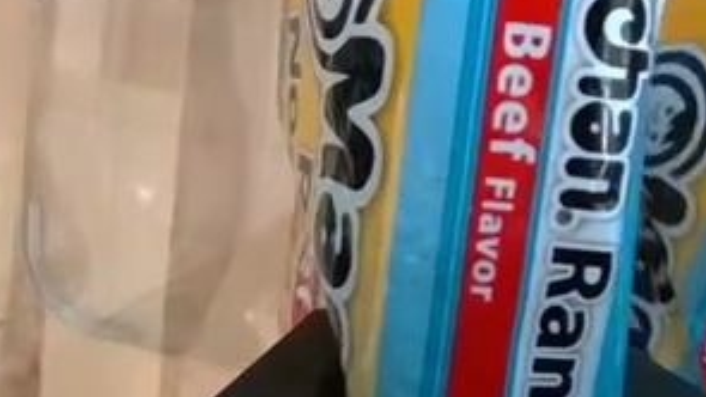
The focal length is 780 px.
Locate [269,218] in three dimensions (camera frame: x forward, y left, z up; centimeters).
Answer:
(23.0, 2.4, -0.6)

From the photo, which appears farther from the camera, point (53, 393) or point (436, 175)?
point (53, 393)

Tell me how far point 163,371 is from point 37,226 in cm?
6.2

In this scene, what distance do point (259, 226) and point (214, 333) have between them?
39 mm

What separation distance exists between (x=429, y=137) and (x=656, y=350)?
5.6cm

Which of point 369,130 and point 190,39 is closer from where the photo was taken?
point 369,130

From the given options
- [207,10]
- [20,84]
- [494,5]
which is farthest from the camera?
[20,84]

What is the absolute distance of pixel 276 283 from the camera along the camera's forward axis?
23.3 centimetres

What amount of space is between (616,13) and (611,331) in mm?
28

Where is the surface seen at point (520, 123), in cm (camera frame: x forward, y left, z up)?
(6.5, -1.4, 0.6)

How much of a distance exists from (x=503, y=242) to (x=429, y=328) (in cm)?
1.0

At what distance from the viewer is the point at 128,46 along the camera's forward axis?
23.2 cm

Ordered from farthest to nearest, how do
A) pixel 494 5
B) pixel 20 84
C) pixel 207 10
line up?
pixel 20 84 → pixel 207 10 → pixel 494 5

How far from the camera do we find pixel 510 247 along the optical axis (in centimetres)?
6.6

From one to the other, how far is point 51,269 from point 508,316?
219 millimetres

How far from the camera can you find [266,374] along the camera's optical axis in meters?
0.082

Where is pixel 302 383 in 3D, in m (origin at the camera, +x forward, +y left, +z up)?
(0.079, 0.005, -0.019)

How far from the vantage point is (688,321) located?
9.9 cm

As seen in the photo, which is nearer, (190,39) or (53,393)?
(190,39)

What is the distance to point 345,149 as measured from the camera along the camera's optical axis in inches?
2.80

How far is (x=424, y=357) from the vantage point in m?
0.068

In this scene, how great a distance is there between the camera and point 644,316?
10.2 cm

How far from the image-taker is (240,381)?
0.262 ft
